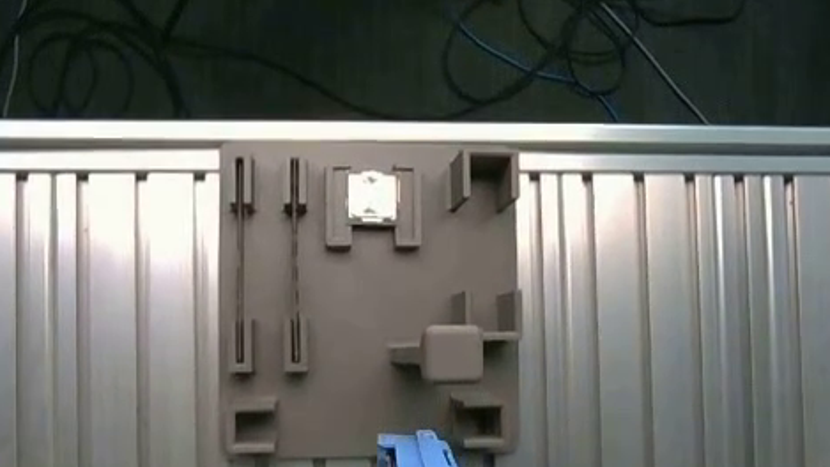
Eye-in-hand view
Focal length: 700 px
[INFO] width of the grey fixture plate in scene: 199 mm
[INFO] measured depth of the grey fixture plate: 483 mm
